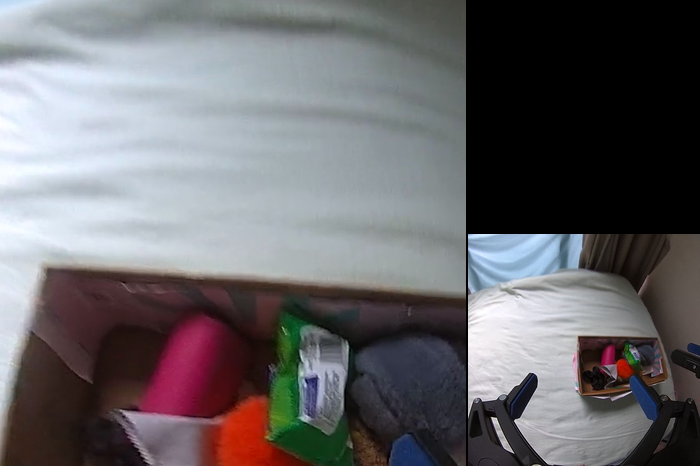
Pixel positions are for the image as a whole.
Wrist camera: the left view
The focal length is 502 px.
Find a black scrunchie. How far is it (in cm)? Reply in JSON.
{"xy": [125, 462], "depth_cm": 34.8}
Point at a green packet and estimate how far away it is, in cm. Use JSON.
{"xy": [313, 393], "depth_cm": 27.4}
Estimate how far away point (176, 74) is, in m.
0.517
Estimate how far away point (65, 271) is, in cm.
34.2
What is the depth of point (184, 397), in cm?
31.5
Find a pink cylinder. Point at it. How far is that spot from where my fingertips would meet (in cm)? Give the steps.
Where the fingertips would meet: at (182, 432), depth ≈ 12.9 cm
Pink cylinder: at (191, 369), depth ≈ 32.0 cm
Forward = object depth − fingertip depth = 32.0 − 12.9 = 19.1 cm
Right of the fingertips ≈ 0.7 cm
Down from the fingertips ≈ 1.2 cm
Straight-line distance = √(forward² + right² + down²) = √(19.1² + 0.7² + 1.2²) = 19.2 cm
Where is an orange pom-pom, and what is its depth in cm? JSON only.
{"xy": [256, 459], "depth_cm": 29.3}
